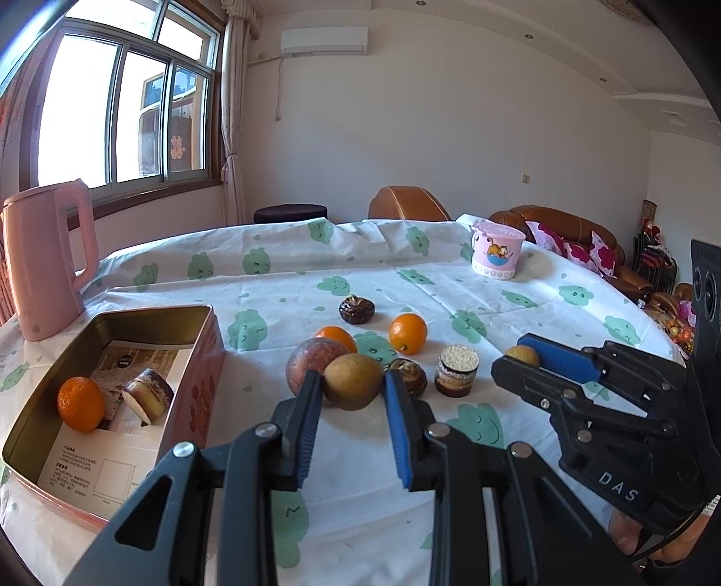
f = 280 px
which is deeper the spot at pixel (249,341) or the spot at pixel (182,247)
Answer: the spot at pixel (182,247)
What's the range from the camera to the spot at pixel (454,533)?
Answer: 0.041 m
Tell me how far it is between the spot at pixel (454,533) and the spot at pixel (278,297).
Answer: 0.322 m
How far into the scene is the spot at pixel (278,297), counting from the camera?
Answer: 0.336 m
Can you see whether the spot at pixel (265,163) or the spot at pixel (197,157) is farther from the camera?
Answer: the spot at pixel (265,163)
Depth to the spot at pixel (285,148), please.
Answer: 2.169 m
